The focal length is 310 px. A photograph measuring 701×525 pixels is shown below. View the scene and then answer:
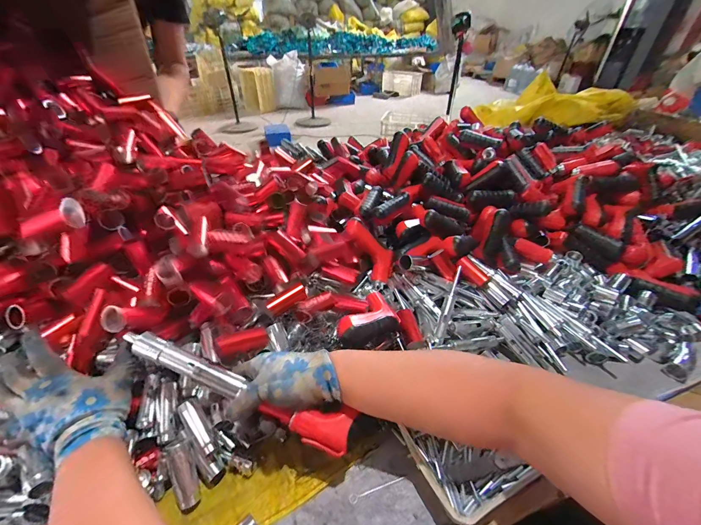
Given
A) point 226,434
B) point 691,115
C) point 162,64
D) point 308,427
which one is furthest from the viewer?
point 691,115

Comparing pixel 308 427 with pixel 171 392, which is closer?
pixel 308 427

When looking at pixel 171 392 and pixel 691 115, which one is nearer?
pixel 171 392

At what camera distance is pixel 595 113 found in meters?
1.332

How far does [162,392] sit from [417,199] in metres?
0.619

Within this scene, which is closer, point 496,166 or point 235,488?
point 235,488

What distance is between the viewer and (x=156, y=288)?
0.431 m

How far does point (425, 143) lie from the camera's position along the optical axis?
0.812m

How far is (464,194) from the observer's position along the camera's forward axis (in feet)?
2.400

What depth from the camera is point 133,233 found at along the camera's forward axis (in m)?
0.500

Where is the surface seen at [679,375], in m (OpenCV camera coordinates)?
(0.526, 0.181, 0.492)

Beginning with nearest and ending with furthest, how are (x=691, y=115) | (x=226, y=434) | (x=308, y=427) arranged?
(x=308, y=427), (x=226, y=434), (x=691, y=115)

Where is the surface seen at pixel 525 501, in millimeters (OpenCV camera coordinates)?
(194, 266, 341)

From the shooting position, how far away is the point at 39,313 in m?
0.447

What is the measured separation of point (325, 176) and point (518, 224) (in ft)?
1.607

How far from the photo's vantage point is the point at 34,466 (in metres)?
0.327

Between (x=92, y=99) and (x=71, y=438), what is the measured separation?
0.630m

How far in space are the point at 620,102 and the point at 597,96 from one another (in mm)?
112

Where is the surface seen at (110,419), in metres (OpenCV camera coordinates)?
(-0.269, 0.177, 0.345)

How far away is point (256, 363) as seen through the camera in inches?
14.60

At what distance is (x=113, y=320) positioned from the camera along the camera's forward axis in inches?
14.96

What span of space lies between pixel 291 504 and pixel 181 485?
0.127 m

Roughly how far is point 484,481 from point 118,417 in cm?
43.8
